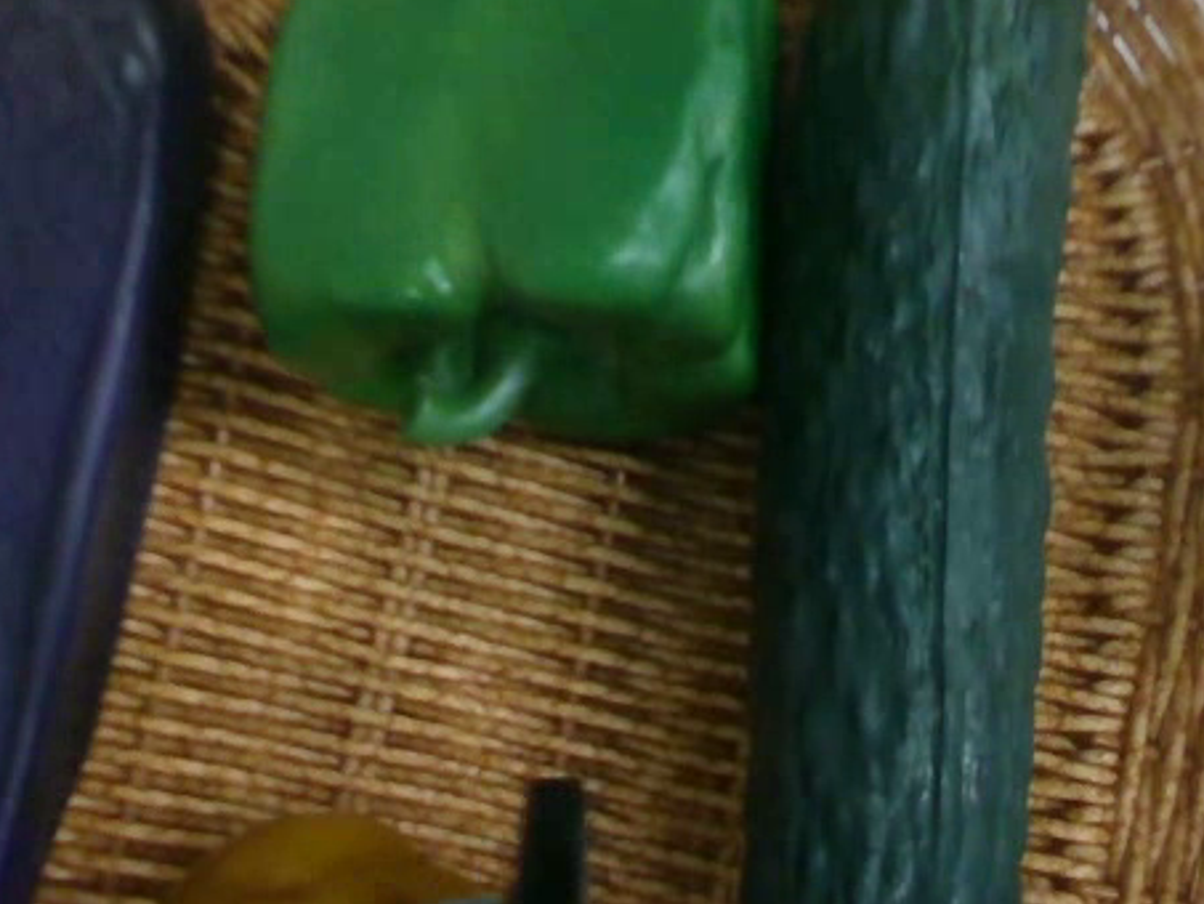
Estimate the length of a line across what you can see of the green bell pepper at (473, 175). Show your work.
Actual size ~ 6.1 cm
Edge pixels: (256, 175), (758, 175)
Size in the image = 758 - 256 = 502 px
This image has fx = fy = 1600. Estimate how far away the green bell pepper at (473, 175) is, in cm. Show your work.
Distance from the camera = focal length * actual size / size in the image = 1600 * 6.1 / 502 = 19.4 cm
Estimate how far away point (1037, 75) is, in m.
0.213
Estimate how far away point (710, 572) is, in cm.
25.2
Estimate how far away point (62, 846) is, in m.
0.245
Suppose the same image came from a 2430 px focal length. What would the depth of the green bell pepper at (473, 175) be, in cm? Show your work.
Distance from the camera = focal length * actual size / size in the image = 2430 * 6.1 / 502 = 29.5 cm
